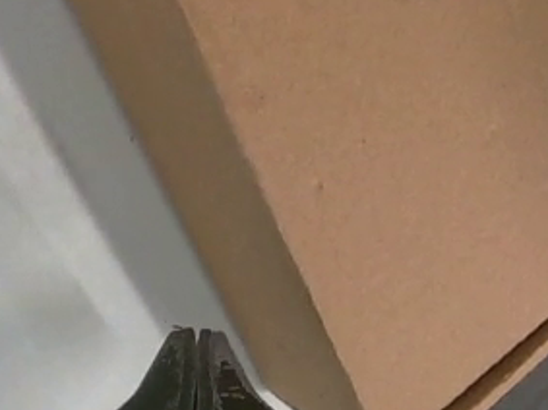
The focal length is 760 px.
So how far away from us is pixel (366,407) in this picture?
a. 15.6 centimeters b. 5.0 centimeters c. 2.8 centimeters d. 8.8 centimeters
a.
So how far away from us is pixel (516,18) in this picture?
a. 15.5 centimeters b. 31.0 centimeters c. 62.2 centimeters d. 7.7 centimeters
a.
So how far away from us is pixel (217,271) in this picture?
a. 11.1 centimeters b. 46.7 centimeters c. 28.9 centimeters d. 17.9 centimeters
d.
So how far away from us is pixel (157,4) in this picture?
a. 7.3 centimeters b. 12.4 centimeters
b.
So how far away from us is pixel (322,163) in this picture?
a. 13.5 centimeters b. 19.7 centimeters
a.
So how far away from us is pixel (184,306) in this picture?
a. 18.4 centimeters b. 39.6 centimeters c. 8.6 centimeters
a.
